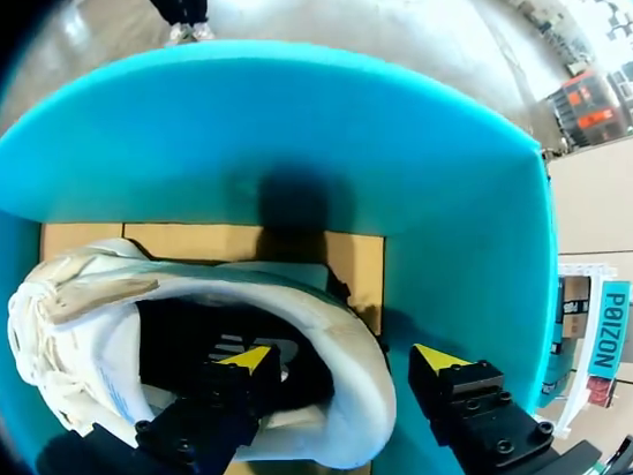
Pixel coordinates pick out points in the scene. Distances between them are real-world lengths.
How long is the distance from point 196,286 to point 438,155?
0.308ft

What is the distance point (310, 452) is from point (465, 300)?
9.5 cm

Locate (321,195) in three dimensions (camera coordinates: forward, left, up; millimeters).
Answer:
(114, -2, 20)

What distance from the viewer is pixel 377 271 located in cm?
18.1

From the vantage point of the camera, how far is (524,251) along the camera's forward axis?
0.210 ft

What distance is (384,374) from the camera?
5.9cm

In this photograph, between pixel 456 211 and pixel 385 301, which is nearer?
pixel 456 211

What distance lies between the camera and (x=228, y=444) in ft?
0.161

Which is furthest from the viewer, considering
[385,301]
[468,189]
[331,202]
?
[385,301]

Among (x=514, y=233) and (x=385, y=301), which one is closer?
(x=514, y=233)

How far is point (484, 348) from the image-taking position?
7.7 centimetres

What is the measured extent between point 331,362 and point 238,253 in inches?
4.74

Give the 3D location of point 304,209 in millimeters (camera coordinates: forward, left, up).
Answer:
(133, 6, 15)

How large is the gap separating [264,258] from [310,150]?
0.105m

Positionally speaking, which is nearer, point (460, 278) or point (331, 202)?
point (460, 278)

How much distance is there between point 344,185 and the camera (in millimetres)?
102

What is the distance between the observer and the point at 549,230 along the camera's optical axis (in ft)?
0.177

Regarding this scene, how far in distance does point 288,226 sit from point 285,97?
0.381ft

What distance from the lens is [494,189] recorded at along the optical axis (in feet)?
0.253

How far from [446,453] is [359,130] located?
0.163m

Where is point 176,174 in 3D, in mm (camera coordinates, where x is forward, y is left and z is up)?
(88, 59, 27)

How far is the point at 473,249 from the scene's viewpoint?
0.092m

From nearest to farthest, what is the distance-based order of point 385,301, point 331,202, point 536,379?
1. point 536,379
2. point 331,202
3. point 385,301
